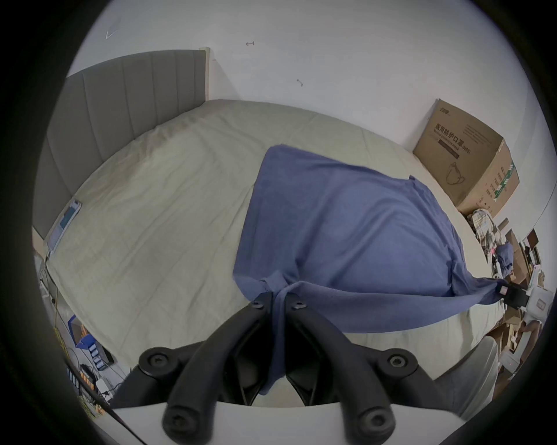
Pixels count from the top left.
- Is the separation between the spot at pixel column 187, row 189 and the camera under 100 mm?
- no
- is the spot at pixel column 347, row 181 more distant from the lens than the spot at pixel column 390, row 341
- yes
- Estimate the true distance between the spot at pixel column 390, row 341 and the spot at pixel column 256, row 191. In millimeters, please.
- 333 mm
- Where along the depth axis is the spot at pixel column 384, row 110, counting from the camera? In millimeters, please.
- 746 mm
